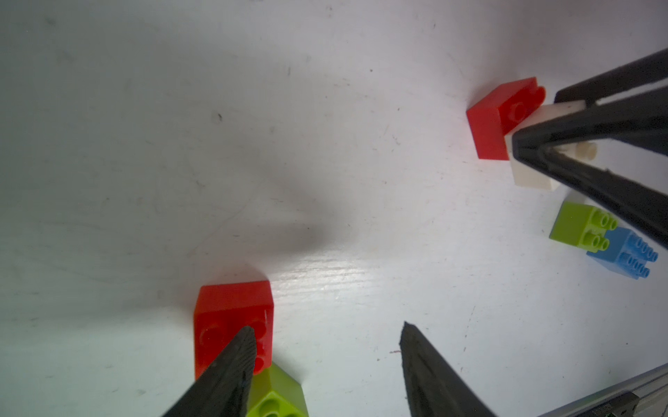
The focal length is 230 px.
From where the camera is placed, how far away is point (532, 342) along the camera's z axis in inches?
8.60

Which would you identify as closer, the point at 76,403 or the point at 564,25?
the point at 76,403

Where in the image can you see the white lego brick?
(534, 173)

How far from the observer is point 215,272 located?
10.9cm

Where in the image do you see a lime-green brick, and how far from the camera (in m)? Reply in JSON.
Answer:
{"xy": [277, 393], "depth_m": 0.114}

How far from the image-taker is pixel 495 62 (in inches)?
5.38

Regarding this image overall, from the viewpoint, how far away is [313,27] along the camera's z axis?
0.330 feet

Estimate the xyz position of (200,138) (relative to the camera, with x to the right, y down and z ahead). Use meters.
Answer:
(-0.053, -0.025, 0.096)

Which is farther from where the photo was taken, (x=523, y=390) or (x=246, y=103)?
(x=523, y=390)

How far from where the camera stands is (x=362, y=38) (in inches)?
4.27

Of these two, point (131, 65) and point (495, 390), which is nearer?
point (131, 65)

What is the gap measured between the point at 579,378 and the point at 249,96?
43.4 cm

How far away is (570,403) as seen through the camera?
27.8 cm

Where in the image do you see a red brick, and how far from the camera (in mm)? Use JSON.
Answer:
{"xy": [495, 119], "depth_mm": 124}

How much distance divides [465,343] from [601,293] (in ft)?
0.630

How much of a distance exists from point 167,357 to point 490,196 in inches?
8.10

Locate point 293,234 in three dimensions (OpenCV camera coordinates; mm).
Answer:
(-19, 14, 118)

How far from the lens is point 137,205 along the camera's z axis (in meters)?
0.093

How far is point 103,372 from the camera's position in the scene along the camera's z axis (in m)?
0.102

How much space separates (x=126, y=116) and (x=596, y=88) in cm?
21.6
